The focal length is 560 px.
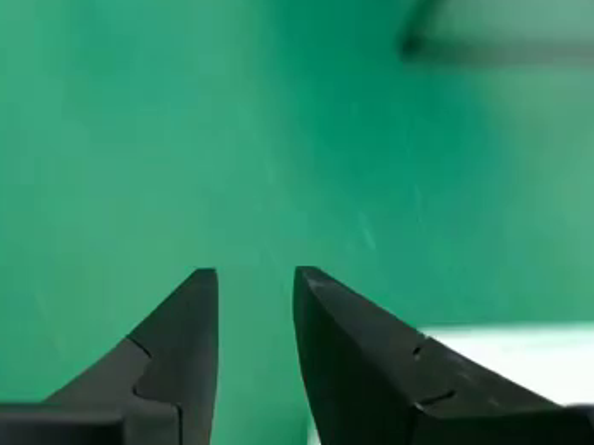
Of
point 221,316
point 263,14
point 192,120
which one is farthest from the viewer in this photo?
point 263,14

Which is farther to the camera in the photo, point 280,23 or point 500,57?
point 500,57

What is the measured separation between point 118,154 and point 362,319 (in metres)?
0.203

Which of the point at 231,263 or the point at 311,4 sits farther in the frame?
the point at 311,4

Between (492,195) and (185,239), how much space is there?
0.561 ft

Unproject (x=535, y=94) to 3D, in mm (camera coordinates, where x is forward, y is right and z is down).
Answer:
(370, 145, -80)

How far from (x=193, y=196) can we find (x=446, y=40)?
0.207 m

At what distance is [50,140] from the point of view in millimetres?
249

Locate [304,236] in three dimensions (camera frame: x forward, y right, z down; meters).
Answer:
(0.272, 0.002, 0.006)

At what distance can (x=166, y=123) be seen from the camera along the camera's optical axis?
0.898 ft

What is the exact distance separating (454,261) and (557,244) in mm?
64

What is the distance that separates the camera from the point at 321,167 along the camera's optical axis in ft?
0.961

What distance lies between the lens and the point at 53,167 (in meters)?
0.244

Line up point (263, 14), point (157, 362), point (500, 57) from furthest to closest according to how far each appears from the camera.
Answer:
point (500, 57)
point (263, 14)
point (157, 362)

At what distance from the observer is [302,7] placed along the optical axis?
13.47 inches

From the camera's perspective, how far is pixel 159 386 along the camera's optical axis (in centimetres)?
6.1

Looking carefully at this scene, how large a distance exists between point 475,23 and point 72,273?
0.307 metres

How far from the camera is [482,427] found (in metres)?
0.052

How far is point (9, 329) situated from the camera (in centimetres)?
20.9

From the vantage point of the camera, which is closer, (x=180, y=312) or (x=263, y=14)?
(x=180, y=312)

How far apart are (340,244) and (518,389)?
20.8 centimetres

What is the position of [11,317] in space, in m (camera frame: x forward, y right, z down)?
(0.211, -0.115, 0.039)

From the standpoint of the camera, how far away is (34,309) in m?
0.215
